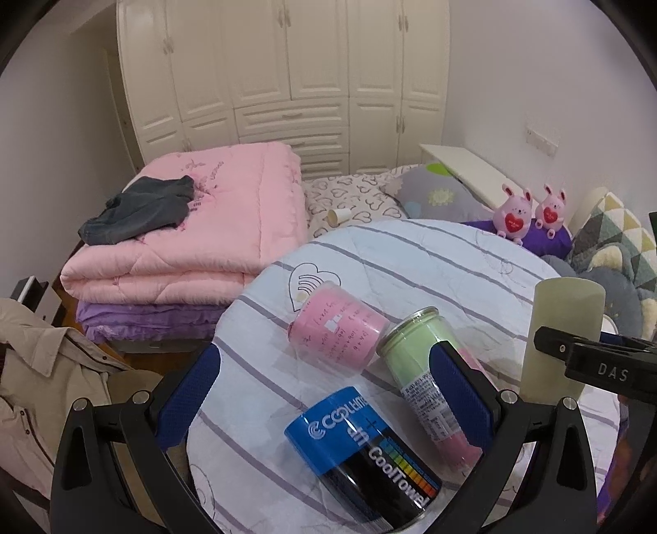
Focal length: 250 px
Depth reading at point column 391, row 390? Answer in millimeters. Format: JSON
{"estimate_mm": 206}
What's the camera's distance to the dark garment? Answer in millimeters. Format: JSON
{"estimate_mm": 659}
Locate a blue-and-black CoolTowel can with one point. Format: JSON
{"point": [370, 456]}
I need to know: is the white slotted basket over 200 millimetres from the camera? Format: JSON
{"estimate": null}
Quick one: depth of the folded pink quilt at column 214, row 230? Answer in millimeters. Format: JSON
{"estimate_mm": 670}
